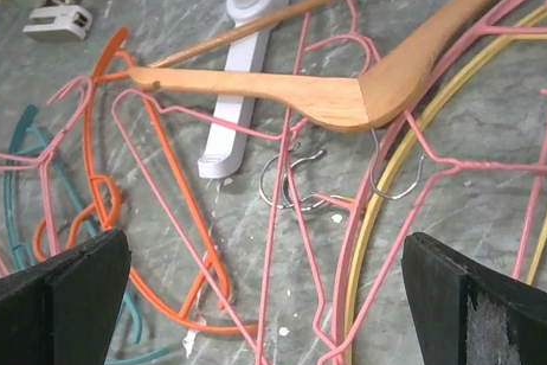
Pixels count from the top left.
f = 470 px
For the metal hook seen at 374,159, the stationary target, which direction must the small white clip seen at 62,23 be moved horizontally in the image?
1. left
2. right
2
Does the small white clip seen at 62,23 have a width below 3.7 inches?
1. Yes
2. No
1
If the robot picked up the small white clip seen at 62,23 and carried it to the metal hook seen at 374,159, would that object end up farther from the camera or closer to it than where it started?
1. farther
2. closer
2
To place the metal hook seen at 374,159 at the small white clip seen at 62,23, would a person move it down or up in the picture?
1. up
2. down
1
